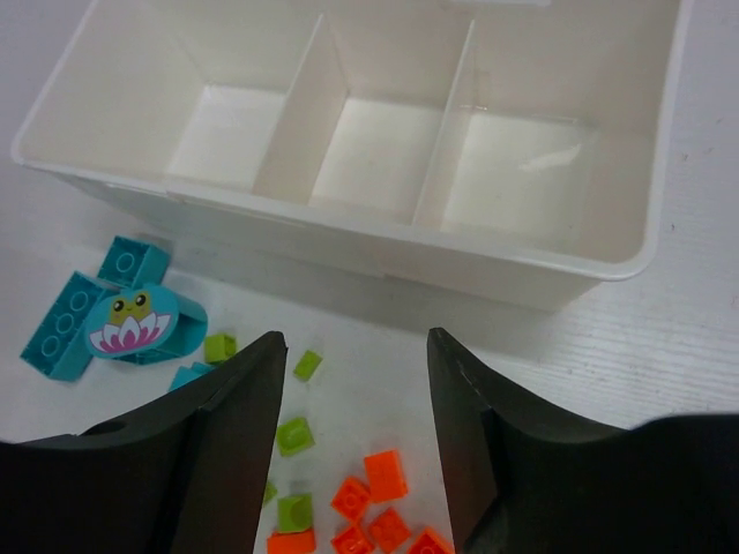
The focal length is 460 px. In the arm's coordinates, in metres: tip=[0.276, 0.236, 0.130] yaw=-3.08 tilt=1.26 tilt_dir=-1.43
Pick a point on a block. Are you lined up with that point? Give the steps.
Block: pixel (383, 466)
Where the gripper would land if it went straight down: (408, 386)
Gap right in the picture ≈ -0.012 m
Gap up in the picture ≈ -0.040 m
Picture right, in the arm's axes = (cos(yaw), sin(yaw)) = (cos(-3.08), sin(-3.08)) = (-0.998, -0.062)
Picture up, in the arm's axes = (-sin(yaw), cos(yaw)) = (0.062, -0.998)
Move = gap right · picture right + gap up · picture up = -0.012 · (-0.998, -0.062) + (-0.040) · (0.062, -0.998) = (0.009, 0.041) m
Goal = tip + move = (0.276, 0.236) + (0.009, 0.041) = (0.285, 0.277) m
Length of the move = √(0.009² + 0.041²) = 0.042 m
Lined up (within 0.02 m)? 0.042 ≥ 0.02, so no
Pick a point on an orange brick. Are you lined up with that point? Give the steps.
Orange brick: pixel (388, 530)
Where the gripper would land if it went straight down: (408, 386)
Gap right in the picture ≈ -0.012 m
Gap up in the picture ≈ -0.069 m
Picture right, in the arm's axes = (cos(yaw), sin(yaw)) = (cos(-3.08), sin(-3.08)) = (-0.998, -0.062)
Picture up, in the arm's axes = (-sin(yaw), cos(yaw)) = (0.062, -0.998)
Move = gap right · picture right + gap up · picture up = -0.012 · (-0.998, -0.062) + (-0.069) · (0.062, -0.998) = (0.008, 0.070) m
Goal = tip + move = (0.276, 0.236) + (0.008, 0.070) = (0.284, 0.306) m
Length of the move = √(0.008² + 0.070²) = 0.070 m
Lined up (within 0.02 m)? 0.070 ≥ 0.02, so no
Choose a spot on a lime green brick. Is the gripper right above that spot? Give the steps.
Lime green brick: pixel (312, 360)
Where the gripper would land if it went straight down: (408, 386)
Gap right in the picture ≈ -0.051 m
Gap up in the picture ≈ 0.015 m
Picture right, in the arm's axes = (cos(yaw), sin(yaw)) = (cos(-3.08), sin(-3.08)) = (-0.998, -0.062)
Picture up, in the arm's axes = (-sin(yaw), cos(yaw)) = (0.062, -0.998)
Move = gap right · picture right + gap up · picture up = -0.051 · (-0.998, -0.062) + 0.015 · (0.062, -0.998) = (0.052, -0.012) m
Goal = tip + move = (0.276, 0.236) + (0.052, -0.012) = (0.328, 0.224) m
Length of the move = √(0.052² + (-0.012)²) = 0.053 m
Lined up (within 0.02 m)? 0.053 ≥ 0.02, so no
